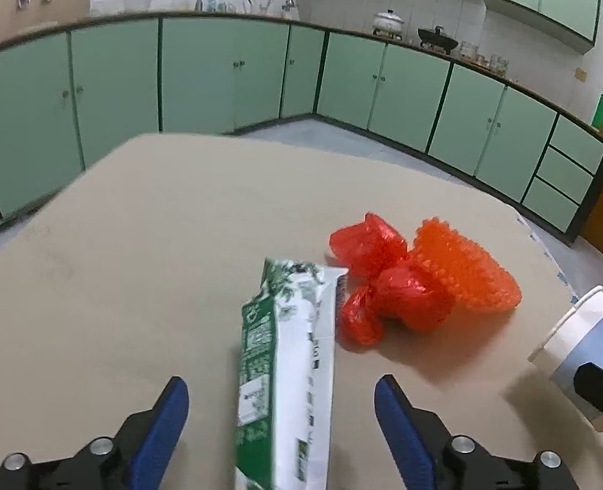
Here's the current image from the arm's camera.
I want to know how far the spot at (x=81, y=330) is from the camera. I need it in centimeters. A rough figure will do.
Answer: 15 centimeters
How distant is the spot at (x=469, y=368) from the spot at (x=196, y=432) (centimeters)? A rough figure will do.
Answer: 16 centimeters
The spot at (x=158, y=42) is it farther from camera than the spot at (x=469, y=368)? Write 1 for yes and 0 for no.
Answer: 1
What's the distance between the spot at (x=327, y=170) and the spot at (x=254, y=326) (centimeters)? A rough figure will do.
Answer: 27 centimeters
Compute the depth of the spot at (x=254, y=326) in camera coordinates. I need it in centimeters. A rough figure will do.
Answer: 13 centimeters
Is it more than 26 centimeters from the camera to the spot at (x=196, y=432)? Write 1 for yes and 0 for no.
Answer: 0
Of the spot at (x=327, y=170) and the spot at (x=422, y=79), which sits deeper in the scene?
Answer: The spot at (x=422, y=79)
